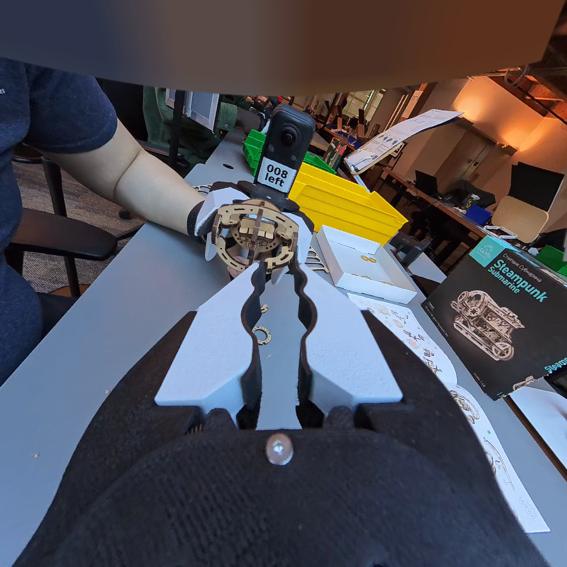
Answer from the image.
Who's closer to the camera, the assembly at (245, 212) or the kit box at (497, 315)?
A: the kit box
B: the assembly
B

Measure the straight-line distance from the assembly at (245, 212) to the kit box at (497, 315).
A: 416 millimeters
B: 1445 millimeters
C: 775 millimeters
A

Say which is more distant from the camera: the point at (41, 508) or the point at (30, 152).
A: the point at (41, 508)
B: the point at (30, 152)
B

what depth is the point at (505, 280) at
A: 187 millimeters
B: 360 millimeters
B

